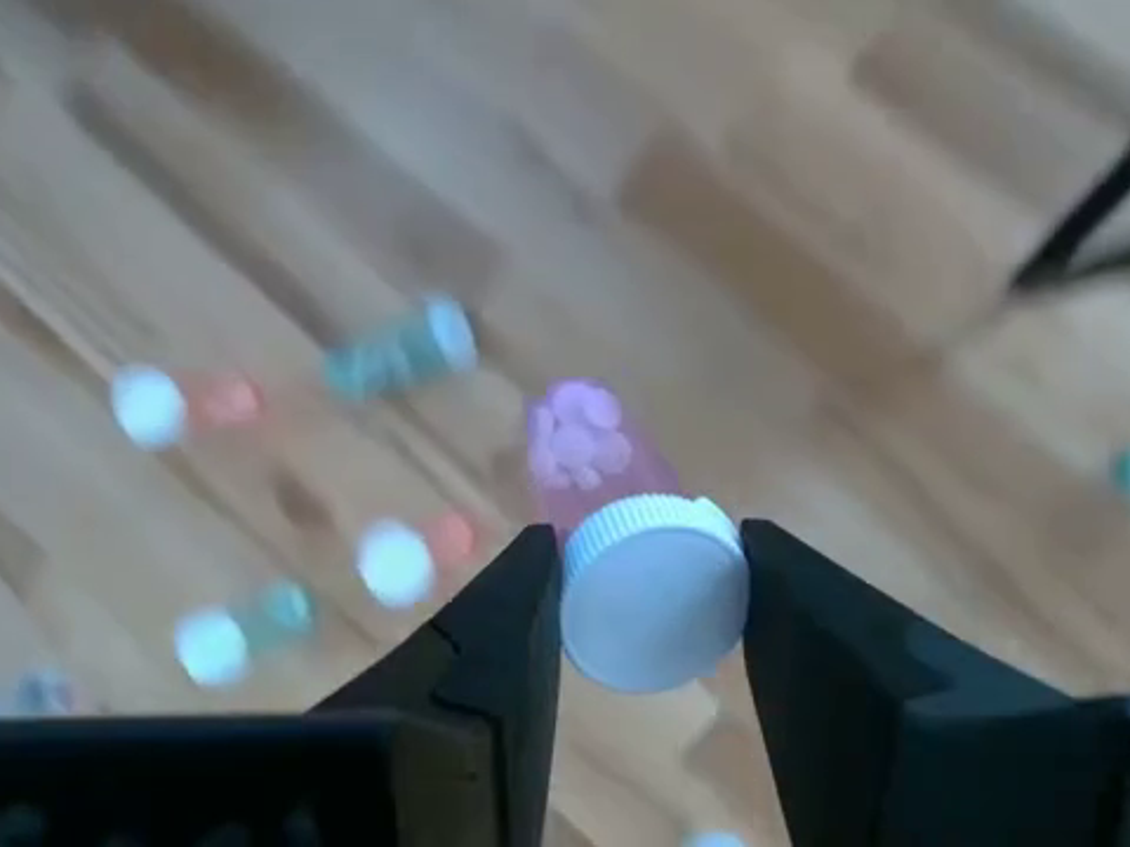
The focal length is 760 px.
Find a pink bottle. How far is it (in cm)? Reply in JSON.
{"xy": [650, 551], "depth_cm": 9.4}
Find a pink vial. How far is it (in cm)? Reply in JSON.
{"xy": [170, 408], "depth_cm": 29.9}
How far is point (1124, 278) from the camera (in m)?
0.283
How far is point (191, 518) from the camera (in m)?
0.367
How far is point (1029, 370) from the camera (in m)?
0.292
